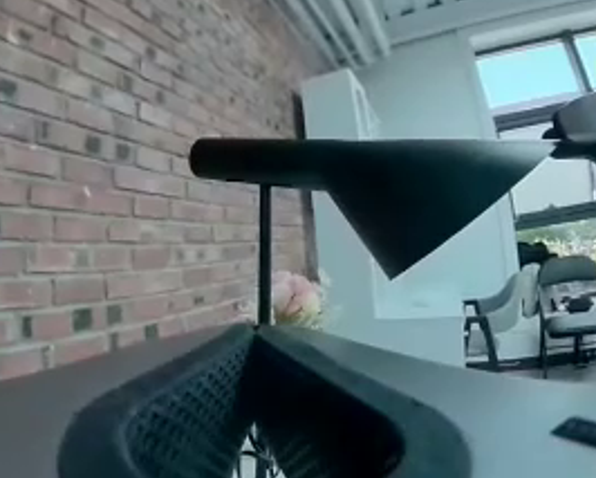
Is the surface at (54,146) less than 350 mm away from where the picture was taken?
No.

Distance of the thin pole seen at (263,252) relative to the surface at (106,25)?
705 mm.

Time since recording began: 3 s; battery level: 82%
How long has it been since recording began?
It has been 3 seconds since recording began.

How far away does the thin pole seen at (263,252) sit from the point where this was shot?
310 mm.

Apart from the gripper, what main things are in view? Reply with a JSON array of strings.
["lamp", "brick wall", "table", "flowers", "chairs", "window"]

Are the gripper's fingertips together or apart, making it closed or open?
The gripper is closed, with its fingertips together.

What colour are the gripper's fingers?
Black

